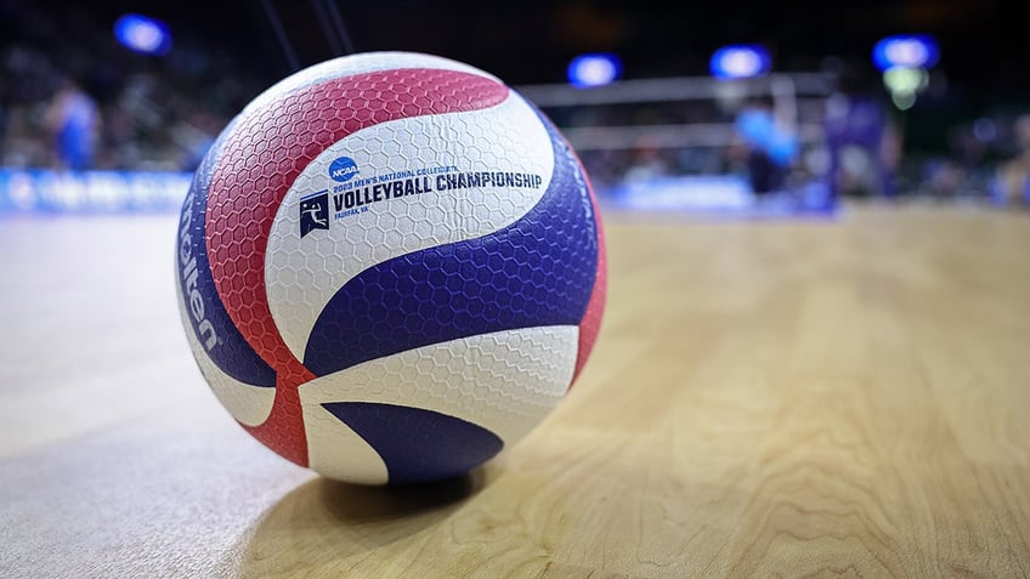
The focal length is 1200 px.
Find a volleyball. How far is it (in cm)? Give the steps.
Pixel: (390, 267)
Edges: (343, 478), (437, 56)
Size in the image = √((437 - 343)² + (478 - 56)²) = 432 px
True size ≈ 21.0 cm
Depth = focal length · true size / size in the image = 1200 · 21.0 / 432 = 58.3 cm
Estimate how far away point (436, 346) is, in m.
0.570
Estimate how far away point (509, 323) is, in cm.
58.4
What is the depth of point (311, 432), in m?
0.597
